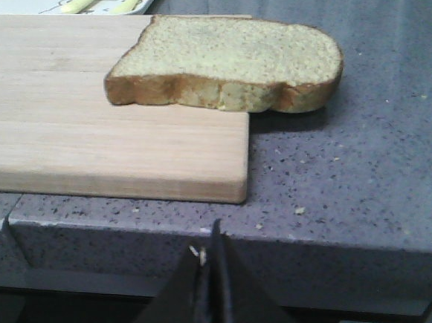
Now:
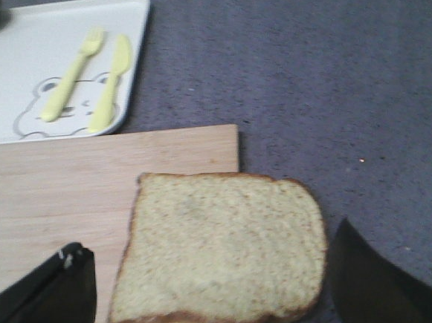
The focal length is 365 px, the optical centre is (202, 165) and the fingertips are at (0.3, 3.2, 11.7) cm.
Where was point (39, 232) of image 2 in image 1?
[45, 53]
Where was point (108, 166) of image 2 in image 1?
[123, 28]
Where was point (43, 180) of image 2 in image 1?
[56, 30]
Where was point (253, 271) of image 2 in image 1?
[265, 61]
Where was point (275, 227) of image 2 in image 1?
[289, 44]
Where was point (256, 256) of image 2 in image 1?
[268, 55]
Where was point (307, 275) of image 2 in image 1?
[321, 69]
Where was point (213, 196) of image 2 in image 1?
[226, 27]
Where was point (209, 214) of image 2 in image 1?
[221, 35]
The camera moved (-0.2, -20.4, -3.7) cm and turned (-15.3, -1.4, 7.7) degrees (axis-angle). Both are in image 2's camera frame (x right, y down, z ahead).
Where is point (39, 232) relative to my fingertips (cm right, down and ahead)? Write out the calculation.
Same point in image 1: (45, 53)
Lens distortion: small
Corrected for the turn = (45, 53) rotated by (15.3, 1.4, -7.7) degrees = (15, -38)
Parallax in y = -38 - 232 = -270 px
Pixels from centre = -38 - 165 = -203 px
Depth = (focal length · move down - pixels from centre · move ahead) / parallax = (365 · (-20.4) - (-203) · (-3.7)) / (-270) = (-7446 - 751.1) / (-270) = -8197.1 / (-270) = 30.4 cm
Right of the camera ≈ -13.4 cm
Down from the camera ≈ 5.5 cm
From the fingertips = (right, down, depth) - fingertips = (-13.4, 5.5, 30.4) - (0.3, 3.2, 11.7) = (-13.7, 2.3, 18.7) cm
Between the fingers? no
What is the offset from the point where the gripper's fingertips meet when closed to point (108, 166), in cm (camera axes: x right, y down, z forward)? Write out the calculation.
Same point in image 1: (123, 28)
Lens distortion: small
Corrected for the turn = (123, 28) rotated by (15.3, 1.4, -7.7) degrees = (94, -83)
Parallax in y = -83 - 166 = -249 px
Pixels from centre = -83 - 165 = -248 px
Depth = (focal length · move down - pixels from centre · move ahead) / parallax = (365 · (-20.4) - (-248) · (-3.7)) / (-249) = (-7446 - 917.6) / (-249) = -8363.6 / (-249) = 33.6 cm
Right of the camera ≈ -8.5 cm
Down from the camera ≈ 0.1 cm
From the fingertips = (right, down, depth) - fingertips = (-8.5, 0.1, 33.6) - (0.3, 3.2, 11.7) = (-8.8, -3.1, 21.9) cm
Between the fingers? no
